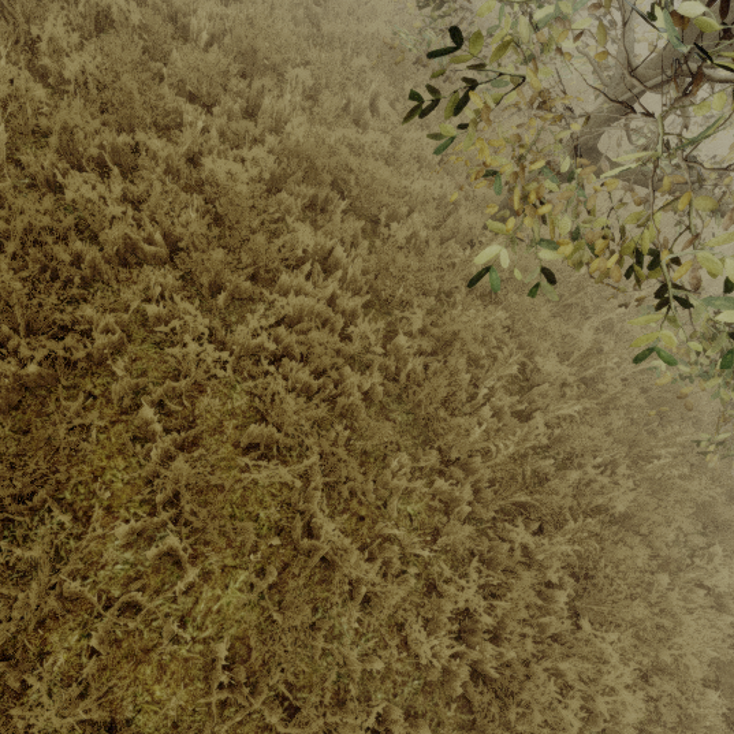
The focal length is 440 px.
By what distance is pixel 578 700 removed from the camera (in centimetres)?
364

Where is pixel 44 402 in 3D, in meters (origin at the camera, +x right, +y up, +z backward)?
(-2.53, -0.28, -3.45)

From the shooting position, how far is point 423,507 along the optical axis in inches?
168

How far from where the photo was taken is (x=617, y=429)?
17.9ft

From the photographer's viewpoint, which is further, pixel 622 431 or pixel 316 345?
pixel 622 431

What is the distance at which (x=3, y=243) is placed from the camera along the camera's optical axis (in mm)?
3896

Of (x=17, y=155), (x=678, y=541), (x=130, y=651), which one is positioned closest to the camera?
(x=130, y=651)

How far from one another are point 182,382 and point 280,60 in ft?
16.3

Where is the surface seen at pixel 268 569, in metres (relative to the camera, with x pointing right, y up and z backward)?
(-0.78, -1.60, -3.44)

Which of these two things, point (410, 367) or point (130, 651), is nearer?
point (130, 651)

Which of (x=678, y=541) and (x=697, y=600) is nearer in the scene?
(x=697, y=600)

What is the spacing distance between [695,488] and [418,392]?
3.36 meters

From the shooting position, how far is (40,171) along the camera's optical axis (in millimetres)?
3966

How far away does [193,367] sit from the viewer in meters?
3.56

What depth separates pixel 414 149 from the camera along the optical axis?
6.49m

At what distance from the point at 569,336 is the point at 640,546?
2608 millimetres

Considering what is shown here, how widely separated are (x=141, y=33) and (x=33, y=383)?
4727 millimetres

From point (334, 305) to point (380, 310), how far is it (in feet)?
1.97

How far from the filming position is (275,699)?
3.13 metres

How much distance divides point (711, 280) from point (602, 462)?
5977 mm

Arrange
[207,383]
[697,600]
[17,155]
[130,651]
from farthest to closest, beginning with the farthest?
[697,600], [17,155], [207,383], [130,651]

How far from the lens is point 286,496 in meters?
3.82

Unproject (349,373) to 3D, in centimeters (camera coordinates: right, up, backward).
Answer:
(-17, -7, -427)
